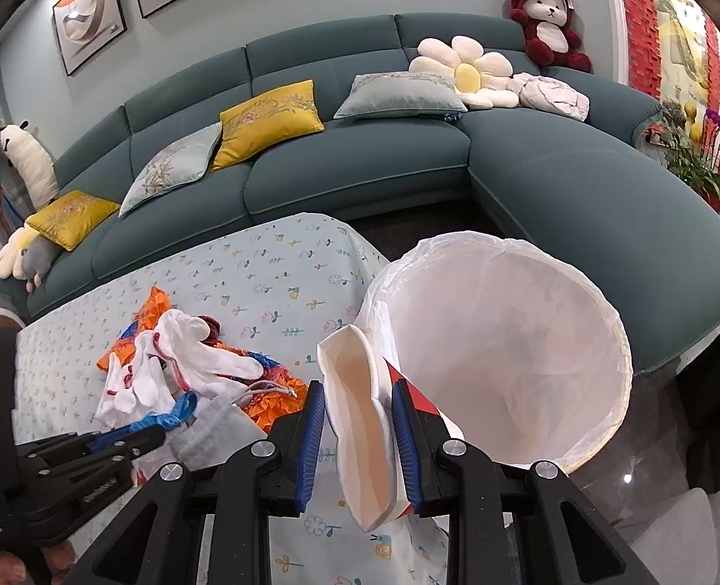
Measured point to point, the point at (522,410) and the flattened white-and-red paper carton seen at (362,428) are 13.4 inches apart.
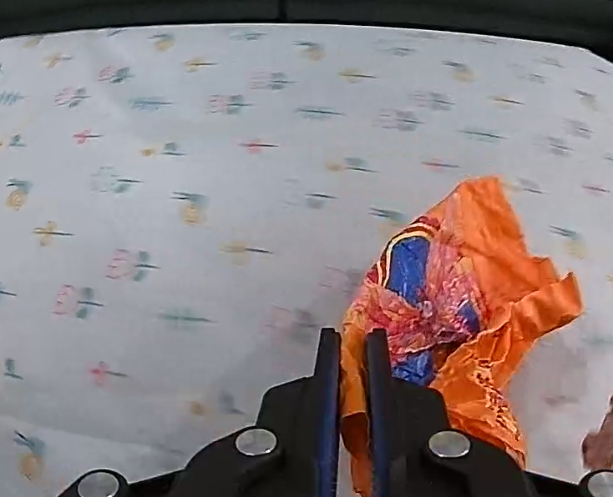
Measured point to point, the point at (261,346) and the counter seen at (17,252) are 5.0 inches apart.
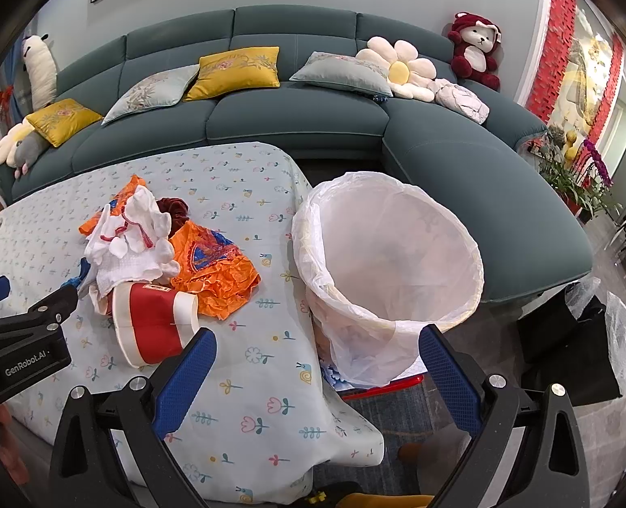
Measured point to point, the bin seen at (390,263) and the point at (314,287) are 10.6 inches apart.
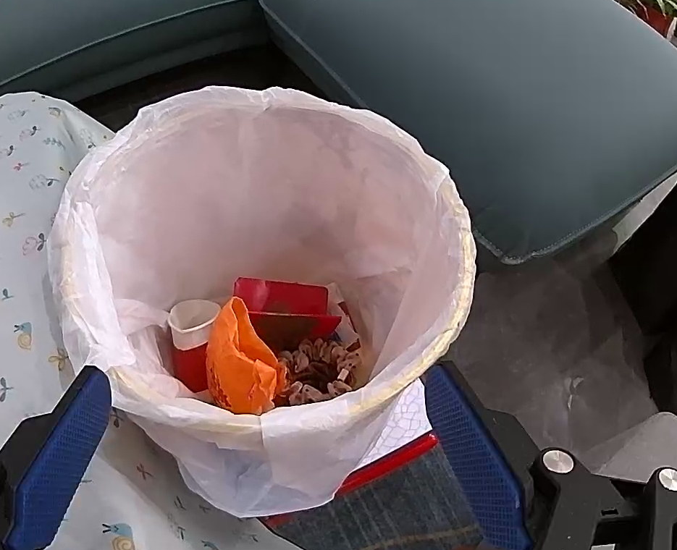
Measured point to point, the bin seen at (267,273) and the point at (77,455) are 14.1 inches apart.
